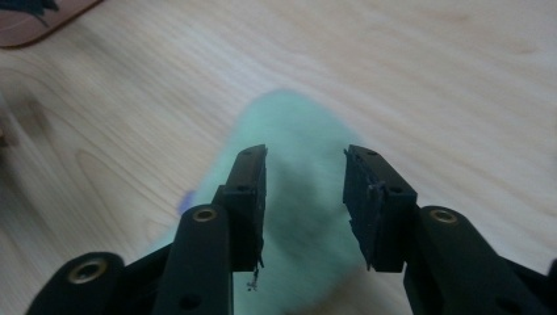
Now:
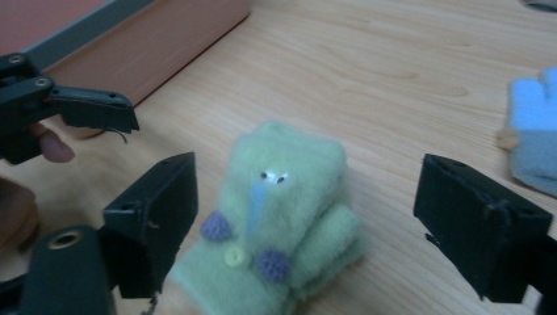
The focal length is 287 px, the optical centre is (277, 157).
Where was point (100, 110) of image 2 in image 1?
moved
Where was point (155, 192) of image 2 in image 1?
on the gripper
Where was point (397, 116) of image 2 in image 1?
[437, 70]
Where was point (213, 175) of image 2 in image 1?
[186, 121]
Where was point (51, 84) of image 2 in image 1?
moved
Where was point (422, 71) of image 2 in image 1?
[476, 13]
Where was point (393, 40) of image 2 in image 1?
out of view
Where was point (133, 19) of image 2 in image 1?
out of view
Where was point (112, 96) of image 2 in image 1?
moved
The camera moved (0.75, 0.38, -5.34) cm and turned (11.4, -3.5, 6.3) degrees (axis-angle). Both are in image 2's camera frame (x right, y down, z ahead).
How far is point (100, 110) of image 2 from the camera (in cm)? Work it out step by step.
Match in image 1: it moved, so can't triangulate
Depth by eye ≈ 15.4 cm
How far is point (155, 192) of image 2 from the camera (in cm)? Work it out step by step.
Match in image 1: it moves with the camera, so can't triangulate
Depth by eye ≈ 7.0 cm
